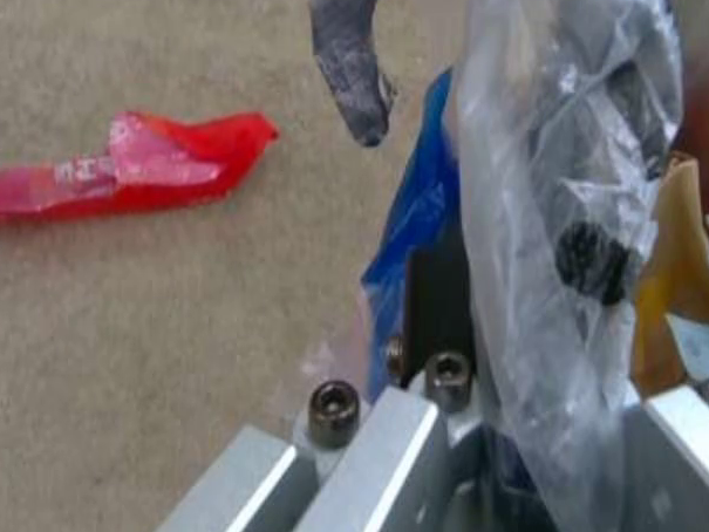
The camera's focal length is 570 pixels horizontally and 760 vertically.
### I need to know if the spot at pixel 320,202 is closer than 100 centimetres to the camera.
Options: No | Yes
Yes

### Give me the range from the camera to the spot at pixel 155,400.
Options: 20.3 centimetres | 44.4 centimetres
44.4 centimetres

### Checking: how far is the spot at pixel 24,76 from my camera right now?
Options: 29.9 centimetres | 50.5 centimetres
50.5 centimetres

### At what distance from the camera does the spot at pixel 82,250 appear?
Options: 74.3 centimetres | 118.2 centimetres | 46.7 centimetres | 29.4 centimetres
46.7 centimetres

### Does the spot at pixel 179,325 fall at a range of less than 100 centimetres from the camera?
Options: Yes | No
Yes

